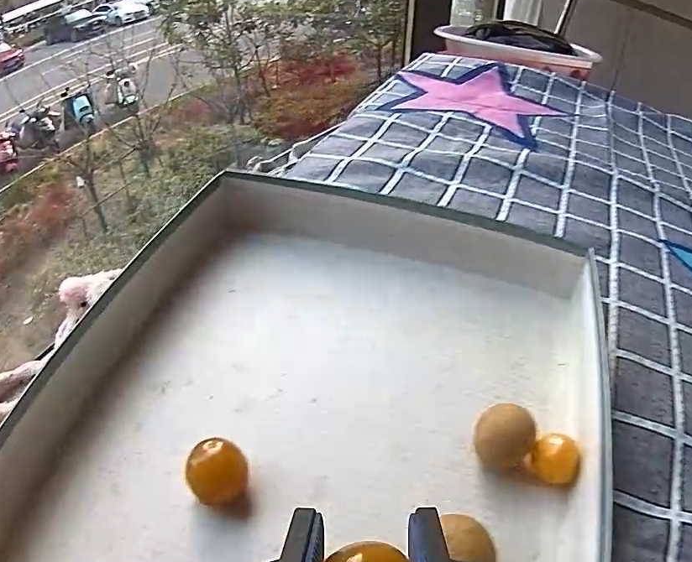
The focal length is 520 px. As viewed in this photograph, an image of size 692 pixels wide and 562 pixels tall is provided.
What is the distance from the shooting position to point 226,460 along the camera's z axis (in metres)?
0.162

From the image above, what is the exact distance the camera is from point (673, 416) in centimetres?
20.6

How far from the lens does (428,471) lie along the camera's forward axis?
181 millimetres

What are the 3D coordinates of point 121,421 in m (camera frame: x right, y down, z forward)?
(-0.094, 0.055, 0.195)

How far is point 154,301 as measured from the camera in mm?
243

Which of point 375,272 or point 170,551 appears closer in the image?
point 170,551

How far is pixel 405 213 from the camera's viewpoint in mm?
274

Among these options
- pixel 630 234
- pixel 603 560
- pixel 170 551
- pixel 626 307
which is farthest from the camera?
pixel 630 234

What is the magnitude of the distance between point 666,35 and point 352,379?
64.34 inches

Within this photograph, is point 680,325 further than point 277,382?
Yes

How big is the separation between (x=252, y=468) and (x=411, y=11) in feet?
4.329

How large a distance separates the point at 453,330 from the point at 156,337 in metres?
0.141

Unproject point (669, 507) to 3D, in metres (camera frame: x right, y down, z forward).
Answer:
(0.136, 0.088, 0.170)

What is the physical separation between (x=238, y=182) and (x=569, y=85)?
0.480 m

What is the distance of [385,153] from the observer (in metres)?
0.392

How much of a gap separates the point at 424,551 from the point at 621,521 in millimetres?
125

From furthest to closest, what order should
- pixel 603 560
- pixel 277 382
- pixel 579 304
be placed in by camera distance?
pixel 579 304 → pixel 277 382 → pixel 603 560

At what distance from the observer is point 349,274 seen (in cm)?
27.1

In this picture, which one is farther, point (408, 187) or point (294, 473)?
point (408, 187)

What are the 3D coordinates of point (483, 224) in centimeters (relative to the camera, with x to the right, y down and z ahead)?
(7.1, -3.1, 26.4)

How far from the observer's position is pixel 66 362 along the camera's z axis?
0.609 ft

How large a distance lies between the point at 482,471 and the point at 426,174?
0.788 ft

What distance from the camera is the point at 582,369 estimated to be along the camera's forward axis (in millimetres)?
211
